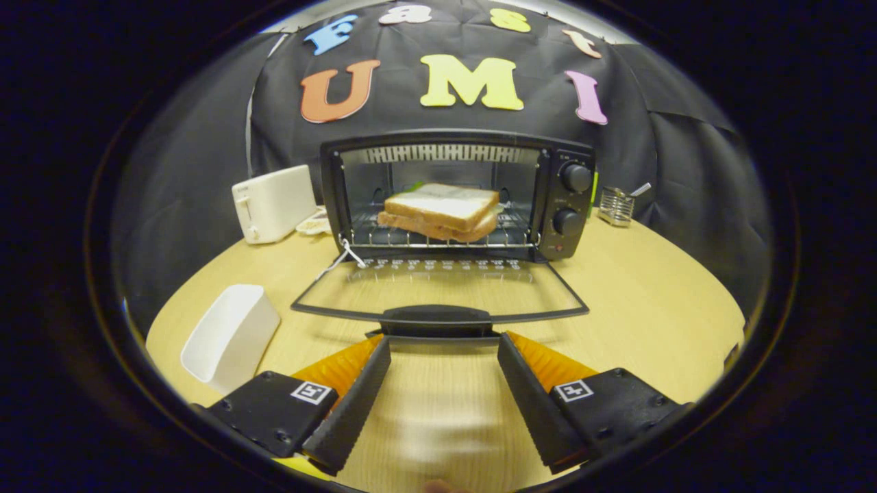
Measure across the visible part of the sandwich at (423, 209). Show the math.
Physical size ≈ 14.6 cm
Edge pixels: (384, 204), (497, 219)
Size in pixels = sqrt((497 - 384)^2 + (219 - 204)^2) = 114 px
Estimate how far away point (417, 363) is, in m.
0.15
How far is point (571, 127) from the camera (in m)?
0.57
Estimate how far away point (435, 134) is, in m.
0.20
